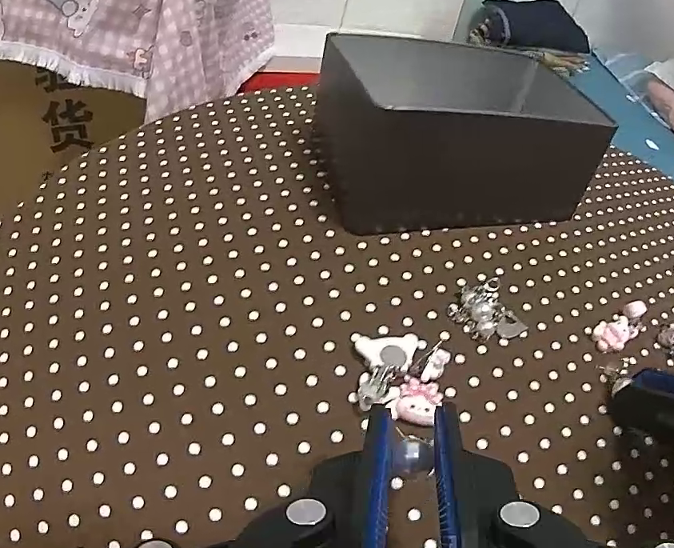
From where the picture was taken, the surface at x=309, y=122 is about 31.0 cm away.
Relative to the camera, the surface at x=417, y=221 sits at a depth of 24.0 cm.
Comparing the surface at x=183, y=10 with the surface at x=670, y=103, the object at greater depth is the surface at x=670, y=103.
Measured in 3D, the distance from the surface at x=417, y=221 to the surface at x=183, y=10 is 58.6 cm.
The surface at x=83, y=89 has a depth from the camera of 73.8 cm.
